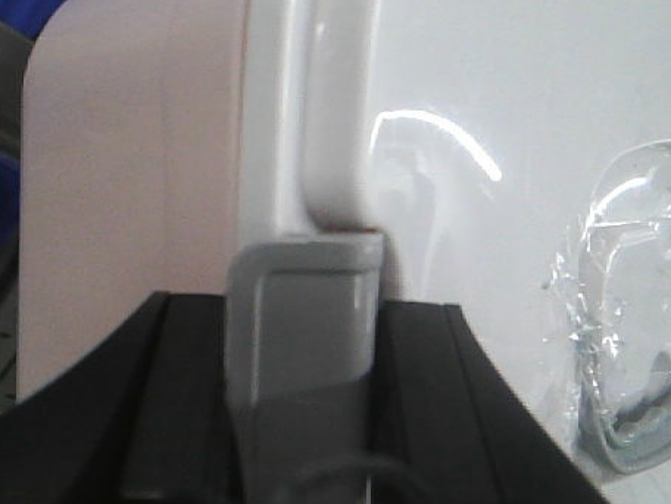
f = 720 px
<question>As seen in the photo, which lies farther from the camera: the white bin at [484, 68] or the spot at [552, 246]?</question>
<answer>spot at [552, 246]</answer>
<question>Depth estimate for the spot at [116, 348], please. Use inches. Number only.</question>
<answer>3.7</answer>
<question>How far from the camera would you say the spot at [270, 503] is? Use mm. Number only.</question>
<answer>104</answer>
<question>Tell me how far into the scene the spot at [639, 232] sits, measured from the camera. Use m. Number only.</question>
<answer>0.203</answer>
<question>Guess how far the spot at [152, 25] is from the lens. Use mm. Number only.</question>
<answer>144</answer>
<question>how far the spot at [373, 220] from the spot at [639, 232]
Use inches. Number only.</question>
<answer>4.5</answer>
